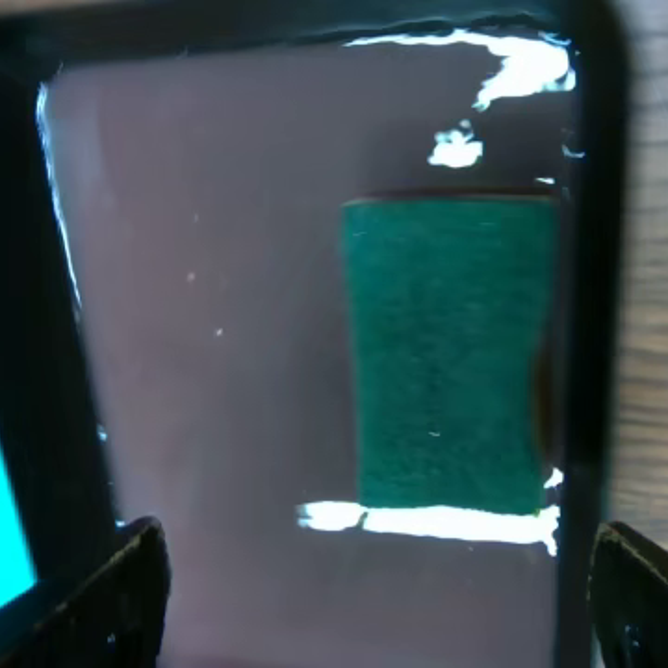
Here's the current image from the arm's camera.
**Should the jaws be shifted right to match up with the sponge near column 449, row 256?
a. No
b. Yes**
b.

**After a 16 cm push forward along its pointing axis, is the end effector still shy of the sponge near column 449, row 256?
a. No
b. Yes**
a.

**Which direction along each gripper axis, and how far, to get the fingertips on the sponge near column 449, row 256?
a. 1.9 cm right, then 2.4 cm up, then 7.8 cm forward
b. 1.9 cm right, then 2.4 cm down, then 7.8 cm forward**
a.

